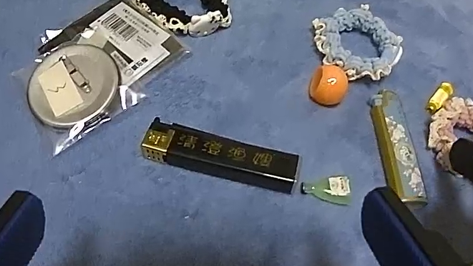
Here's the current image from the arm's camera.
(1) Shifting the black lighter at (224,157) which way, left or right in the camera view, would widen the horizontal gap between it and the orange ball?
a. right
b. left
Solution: b
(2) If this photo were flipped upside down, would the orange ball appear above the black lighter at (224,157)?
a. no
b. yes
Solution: a
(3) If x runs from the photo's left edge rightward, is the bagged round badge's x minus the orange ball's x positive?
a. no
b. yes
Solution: a
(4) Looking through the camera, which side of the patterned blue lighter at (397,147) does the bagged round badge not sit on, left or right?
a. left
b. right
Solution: b
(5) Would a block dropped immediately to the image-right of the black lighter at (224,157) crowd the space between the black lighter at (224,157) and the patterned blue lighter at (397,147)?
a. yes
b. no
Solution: a
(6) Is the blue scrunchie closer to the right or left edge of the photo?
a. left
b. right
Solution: b
